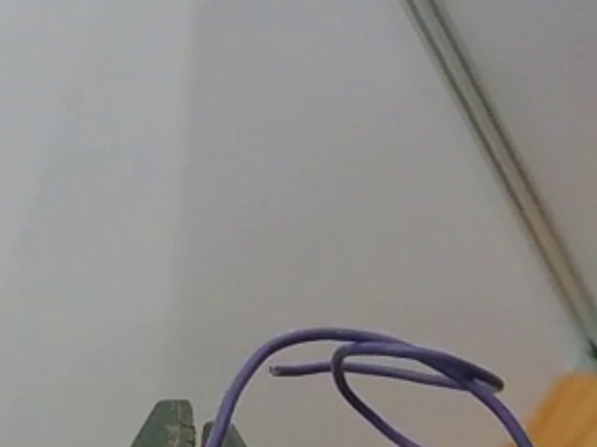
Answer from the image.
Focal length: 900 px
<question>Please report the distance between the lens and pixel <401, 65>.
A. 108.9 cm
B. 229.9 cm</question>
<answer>A</answer>
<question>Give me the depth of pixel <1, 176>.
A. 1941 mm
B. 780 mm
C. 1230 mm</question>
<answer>B</answer>
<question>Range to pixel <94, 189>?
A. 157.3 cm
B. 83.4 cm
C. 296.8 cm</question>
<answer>B</answer>
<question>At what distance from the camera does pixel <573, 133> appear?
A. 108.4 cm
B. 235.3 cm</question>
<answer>A</answer>
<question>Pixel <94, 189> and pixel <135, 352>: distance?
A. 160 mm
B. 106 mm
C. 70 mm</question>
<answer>A</answer>
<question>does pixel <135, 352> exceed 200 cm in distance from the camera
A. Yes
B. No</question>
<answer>B</answer>
